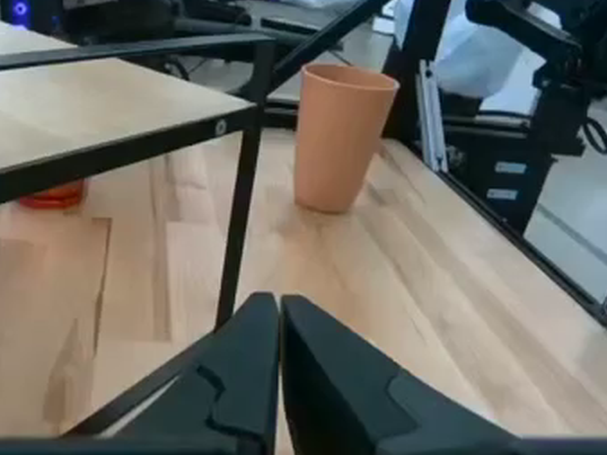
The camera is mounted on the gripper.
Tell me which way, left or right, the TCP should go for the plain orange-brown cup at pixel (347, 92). right
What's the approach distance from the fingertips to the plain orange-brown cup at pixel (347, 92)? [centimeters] about 41 cm
